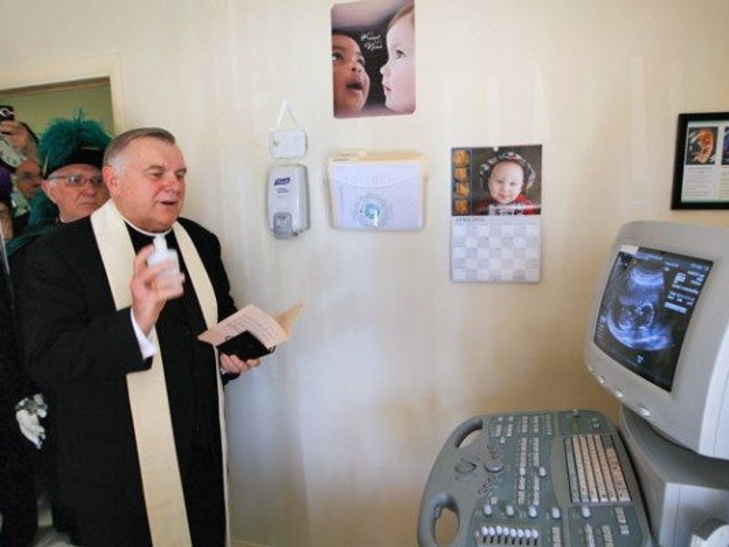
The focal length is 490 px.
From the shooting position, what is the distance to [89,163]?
1.74 meters

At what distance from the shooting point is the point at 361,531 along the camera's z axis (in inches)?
71.8

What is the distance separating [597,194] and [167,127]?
155 cm

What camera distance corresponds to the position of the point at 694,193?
4.27 ft

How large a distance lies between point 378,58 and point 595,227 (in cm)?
86

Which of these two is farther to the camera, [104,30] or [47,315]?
[104,30]

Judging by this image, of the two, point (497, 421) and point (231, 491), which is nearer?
point (497, 421)

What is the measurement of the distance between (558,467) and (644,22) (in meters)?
1.20

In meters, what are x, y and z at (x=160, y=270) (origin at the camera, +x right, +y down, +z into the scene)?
(-0.46, -0.01, 1.11)

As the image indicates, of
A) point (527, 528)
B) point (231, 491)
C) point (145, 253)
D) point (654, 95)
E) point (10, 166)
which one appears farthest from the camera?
point (10, 166)

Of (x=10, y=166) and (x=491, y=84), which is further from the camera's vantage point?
(x=10, y=166)

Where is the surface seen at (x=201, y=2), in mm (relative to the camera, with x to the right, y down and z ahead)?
(-582, -973, 1761)

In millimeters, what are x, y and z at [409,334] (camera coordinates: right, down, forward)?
(155, 208, 1656)

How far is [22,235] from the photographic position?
1.81 metres

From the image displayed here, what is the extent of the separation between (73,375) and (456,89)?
1.31 m

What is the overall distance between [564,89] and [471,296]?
0.67m

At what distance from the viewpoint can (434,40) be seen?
150cm

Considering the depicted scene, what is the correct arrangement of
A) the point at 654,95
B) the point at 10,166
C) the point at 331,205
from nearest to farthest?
the point at 654,95 → the point at 331,205 → the point at 10,166

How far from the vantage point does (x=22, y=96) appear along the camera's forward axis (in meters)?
2.36

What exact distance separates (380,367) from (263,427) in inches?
22.3

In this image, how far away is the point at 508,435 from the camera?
1.05 meters

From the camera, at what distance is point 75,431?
4.34ft

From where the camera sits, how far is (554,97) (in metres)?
1.41
